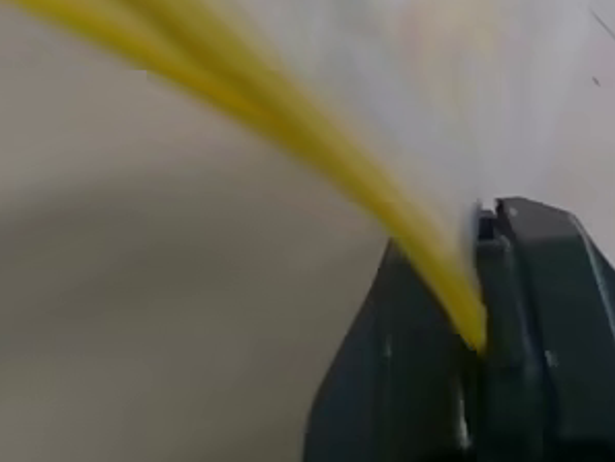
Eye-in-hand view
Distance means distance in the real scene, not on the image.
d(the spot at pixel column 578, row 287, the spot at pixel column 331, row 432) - 2.4 centimetres.
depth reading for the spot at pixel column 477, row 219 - 8.4 centimetres.
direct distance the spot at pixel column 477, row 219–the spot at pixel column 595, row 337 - 2.3 centimetres.
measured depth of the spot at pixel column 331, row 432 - 6.6 centimetres.
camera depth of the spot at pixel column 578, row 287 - 6.8 centimetres.
